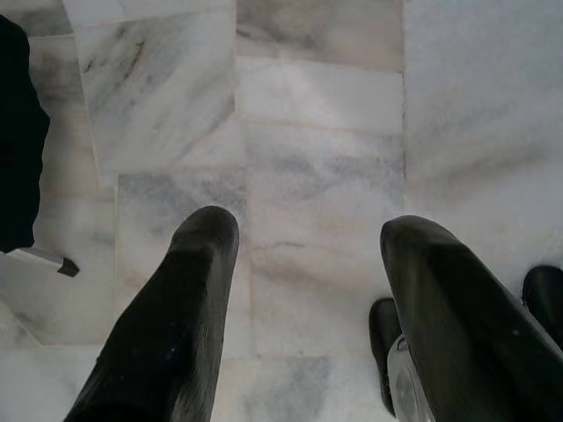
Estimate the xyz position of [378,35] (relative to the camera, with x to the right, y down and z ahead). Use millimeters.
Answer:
(167, -322, 651)

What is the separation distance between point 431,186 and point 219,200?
0.38m

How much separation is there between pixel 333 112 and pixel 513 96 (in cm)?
30.9

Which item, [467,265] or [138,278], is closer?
[467,265]

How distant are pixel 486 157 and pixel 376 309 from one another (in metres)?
0.32

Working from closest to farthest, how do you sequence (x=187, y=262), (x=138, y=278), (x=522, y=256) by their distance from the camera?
(x=187, y=262) → (x=522, y=256) → (x=138, y=278)

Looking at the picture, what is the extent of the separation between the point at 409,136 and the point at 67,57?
72.6 cm

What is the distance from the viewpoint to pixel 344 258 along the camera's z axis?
2.079 feet

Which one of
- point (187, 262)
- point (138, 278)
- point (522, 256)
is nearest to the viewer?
point (187, 262)

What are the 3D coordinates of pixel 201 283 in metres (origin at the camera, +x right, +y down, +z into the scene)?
(-0.016, 0.013, 0.065)

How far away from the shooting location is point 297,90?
663 mm

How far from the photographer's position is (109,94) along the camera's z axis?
726 millimetres

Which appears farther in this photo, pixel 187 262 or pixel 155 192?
pixel 155 192

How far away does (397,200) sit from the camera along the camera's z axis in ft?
2.06

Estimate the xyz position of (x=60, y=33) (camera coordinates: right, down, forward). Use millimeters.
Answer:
(-492, -386, 767)

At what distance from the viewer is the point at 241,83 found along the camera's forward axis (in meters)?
0.68

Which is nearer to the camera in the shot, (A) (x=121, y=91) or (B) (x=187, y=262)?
(B) (x=187, y=262)

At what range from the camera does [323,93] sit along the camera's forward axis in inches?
25.83

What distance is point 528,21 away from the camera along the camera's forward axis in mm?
623

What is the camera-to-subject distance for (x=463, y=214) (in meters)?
0.61

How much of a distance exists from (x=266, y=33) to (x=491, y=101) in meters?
0.43

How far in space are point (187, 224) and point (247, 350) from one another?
0.61 metres

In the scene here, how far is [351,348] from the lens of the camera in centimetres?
62.1
